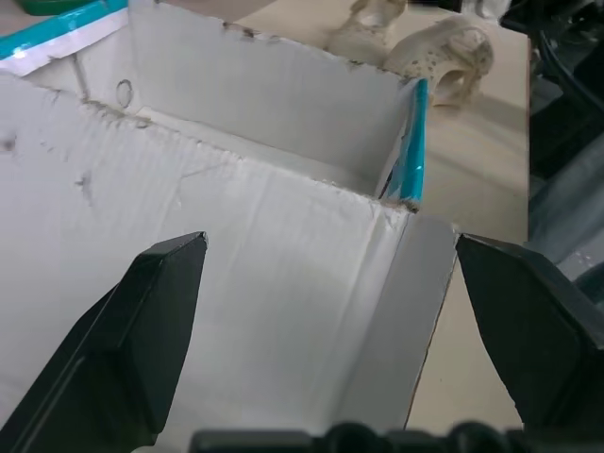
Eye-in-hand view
- Say the depth of the spot at [60, 101]. [millimeters] Roughly is fine. Reply in plain English.
- It's roughly 135 mm from the lens.
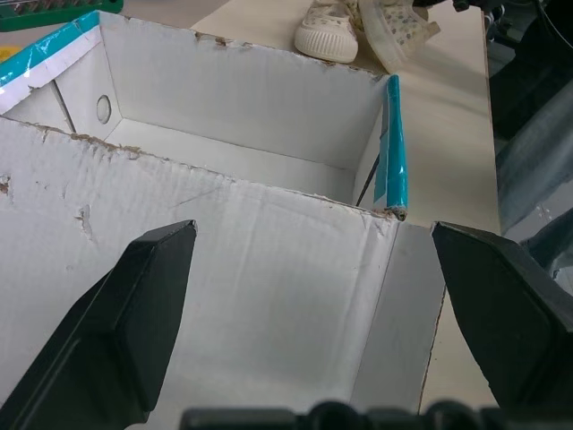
- Say the depth of the spot at [276, 33]. [millimeters] Roughly is fine. Reply in plain English.
- It's roughly 458 mm from the lens.
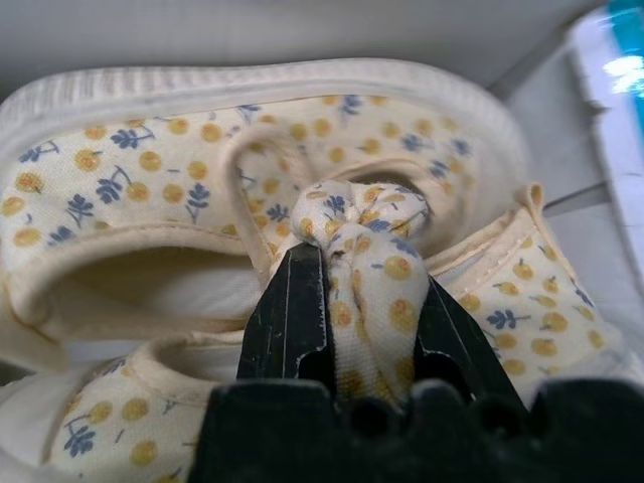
- Say the depth of the spot at [289, 332]. [millimeters] Roughly is fine. Reply in plain English.
- It's roughly 67 mm from the lens.
